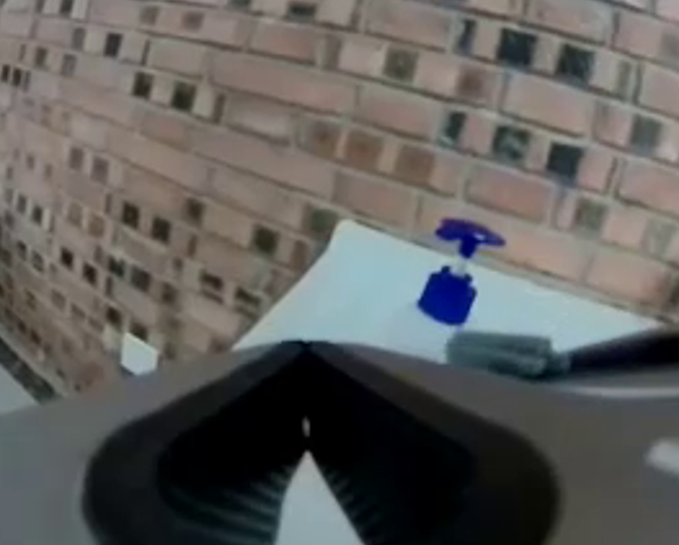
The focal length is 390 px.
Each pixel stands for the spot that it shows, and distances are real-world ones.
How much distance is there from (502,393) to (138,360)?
2.682 feet

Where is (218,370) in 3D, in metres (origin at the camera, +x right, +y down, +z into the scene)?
(-0.029, 0.025, 0.095)

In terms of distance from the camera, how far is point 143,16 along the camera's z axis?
509mm

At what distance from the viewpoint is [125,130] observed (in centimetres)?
58.9

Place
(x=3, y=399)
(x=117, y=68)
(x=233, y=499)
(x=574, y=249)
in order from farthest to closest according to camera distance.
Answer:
(x=3, y=399) > (x=117, y=68) > (x=574, y=249) > (x=233, y=499)

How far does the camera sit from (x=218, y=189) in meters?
0.582

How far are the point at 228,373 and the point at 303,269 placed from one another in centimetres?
49.8

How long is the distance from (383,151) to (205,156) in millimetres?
281

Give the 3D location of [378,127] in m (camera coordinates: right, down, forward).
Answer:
(0.055, -0.189, 0.495)

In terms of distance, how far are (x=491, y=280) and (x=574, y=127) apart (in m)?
0.220

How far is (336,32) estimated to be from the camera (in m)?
0.459

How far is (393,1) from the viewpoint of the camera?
1.404 feet

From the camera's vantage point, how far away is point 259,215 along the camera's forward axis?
1.901 feet

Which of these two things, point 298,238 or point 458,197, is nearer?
point 458,197

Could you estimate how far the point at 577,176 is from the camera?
45.9cm

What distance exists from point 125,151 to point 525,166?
64.0 cm

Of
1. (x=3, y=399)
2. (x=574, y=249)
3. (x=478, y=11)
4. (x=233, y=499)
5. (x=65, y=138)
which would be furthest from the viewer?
(x=3, y=399)

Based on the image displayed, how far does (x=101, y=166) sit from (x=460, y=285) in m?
0.681

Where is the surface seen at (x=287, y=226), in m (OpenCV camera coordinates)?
(-0.076, -0.067, 0.573)

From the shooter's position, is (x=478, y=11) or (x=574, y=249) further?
(x=574, y=249)

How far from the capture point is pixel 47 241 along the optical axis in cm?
73.4

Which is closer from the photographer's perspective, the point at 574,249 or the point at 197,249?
the point at 574,249

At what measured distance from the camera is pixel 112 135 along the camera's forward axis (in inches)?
23.63
